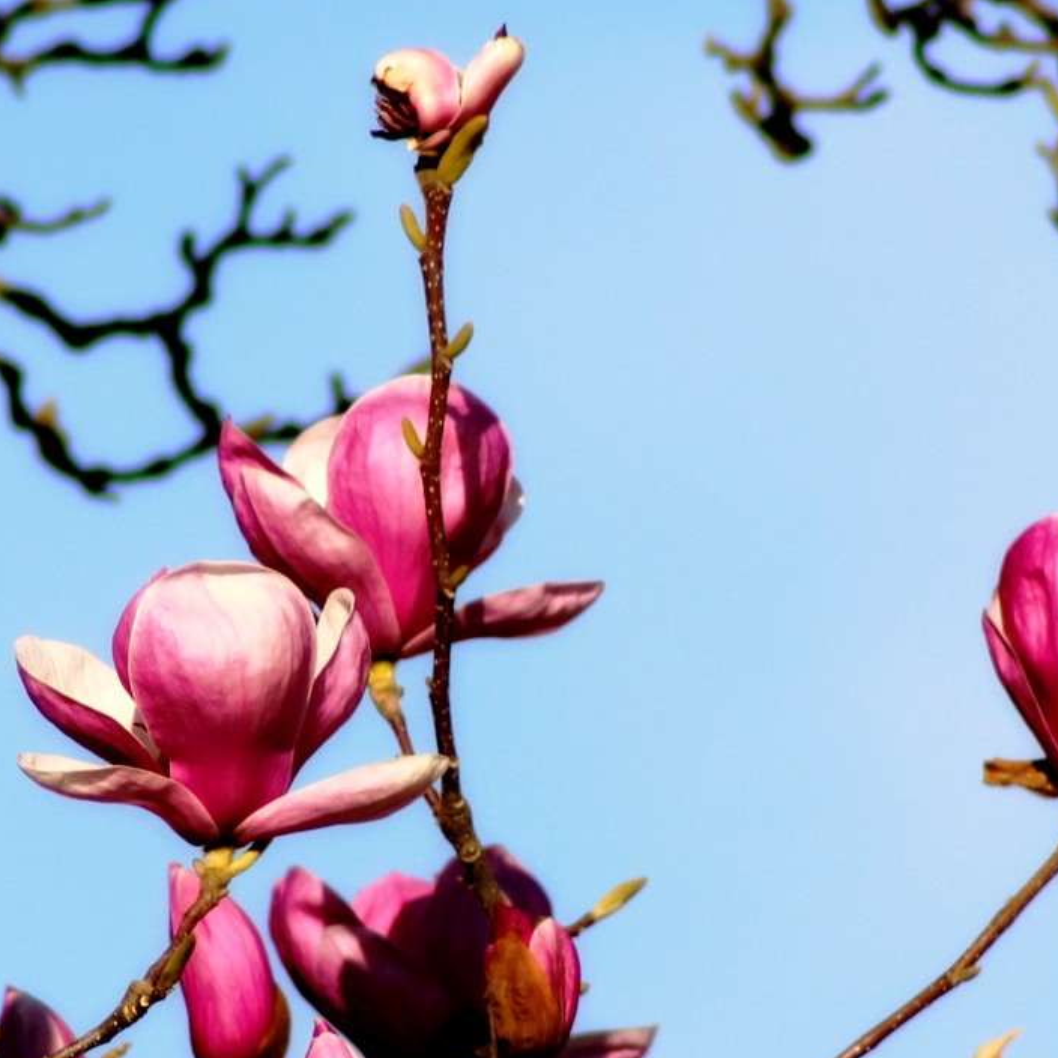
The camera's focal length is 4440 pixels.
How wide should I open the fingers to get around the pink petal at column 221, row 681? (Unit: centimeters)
3.9

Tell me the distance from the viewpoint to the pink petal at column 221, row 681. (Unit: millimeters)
933

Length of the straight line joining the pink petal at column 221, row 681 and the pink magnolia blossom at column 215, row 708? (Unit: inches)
0.3

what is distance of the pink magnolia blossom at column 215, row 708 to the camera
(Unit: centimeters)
93.7

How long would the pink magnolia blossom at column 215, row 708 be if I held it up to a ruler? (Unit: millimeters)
92

